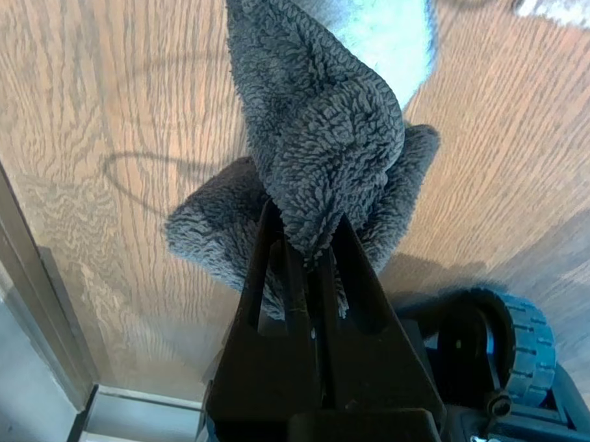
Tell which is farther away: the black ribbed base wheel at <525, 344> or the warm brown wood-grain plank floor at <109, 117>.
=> The black ribbed base wheel.
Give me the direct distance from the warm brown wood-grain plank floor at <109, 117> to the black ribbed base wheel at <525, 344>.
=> 0.470 metres.
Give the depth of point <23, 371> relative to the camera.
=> 0.607 metres.
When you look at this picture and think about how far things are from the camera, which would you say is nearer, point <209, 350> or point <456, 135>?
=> Point <456, 135>.
